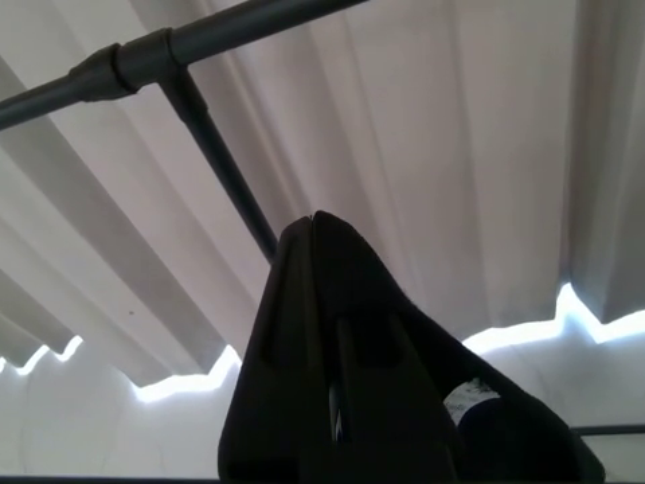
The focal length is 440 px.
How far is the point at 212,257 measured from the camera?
1091 mm

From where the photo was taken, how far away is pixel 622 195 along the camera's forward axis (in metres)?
0.956

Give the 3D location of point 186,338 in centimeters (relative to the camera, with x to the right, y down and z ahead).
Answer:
(-42.3, 30.1, 132.4)

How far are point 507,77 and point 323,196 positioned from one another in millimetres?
416

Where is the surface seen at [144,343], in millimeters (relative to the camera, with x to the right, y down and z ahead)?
(-546, 313, 1292)

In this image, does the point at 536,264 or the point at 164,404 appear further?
the point at 164,404

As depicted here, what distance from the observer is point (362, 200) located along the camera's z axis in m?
1.008

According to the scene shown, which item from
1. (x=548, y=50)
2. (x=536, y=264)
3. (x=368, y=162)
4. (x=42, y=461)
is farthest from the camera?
(x=42, y=461)

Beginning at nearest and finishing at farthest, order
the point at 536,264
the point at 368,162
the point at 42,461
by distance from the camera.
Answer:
the point at 368,162 → the point at 536,264 → the point at 42,461

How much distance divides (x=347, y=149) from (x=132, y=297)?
712 mm

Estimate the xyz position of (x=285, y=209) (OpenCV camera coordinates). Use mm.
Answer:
(-85, -74, 1000)

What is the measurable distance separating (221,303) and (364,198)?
0.507m

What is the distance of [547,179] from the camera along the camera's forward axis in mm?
939

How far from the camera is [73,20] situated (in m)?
0.683

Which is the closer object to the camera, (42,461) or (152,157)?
(152,157)

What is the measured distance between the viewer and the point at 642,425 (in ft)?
3.406

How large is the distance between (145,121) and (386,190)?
0.511 meters

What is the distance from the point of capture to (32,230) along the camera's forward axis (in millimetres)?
977

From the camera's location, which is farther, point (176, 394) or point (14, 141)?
point (176, 394)

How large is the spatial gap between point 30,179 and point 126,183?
0.646 feet

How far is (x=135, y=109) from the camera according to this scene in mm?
779

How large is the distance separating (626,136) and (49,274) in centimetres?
132.3

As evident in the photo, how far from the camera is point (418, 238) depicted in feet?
3.478
